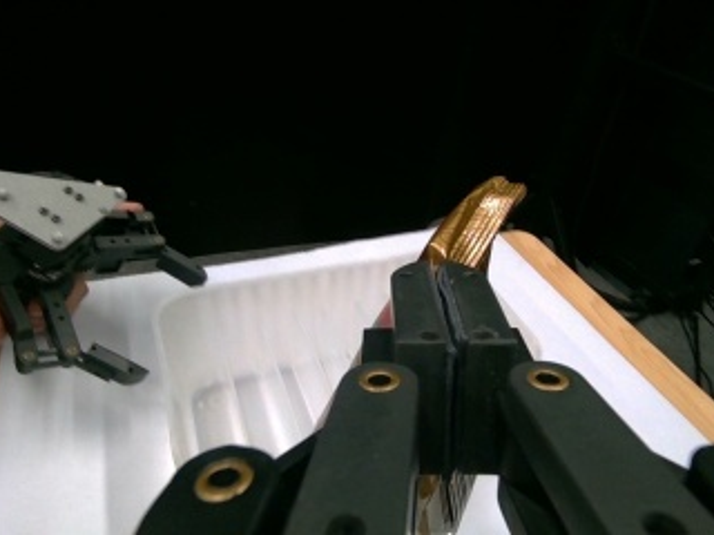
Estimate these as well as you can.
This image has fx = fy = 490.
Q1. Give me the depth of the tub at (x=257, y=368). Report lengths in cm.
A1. 39.6 centimeters from the camera.

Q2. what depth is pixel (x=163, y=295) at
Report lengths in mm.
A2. It's about 462 millimeters away.

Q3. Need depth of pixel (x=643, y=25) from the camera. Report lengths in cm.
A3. It's 110.0 centimeters away.

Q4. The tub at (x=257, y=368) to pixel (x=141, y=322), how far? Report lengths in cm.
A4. It comes to 11.8 centimeters.

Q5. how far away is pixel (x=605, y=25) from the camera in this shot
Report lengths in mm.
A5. It's about 1090 millimeters away.

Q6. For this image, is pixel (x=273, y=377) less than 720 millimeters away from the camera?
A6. yes

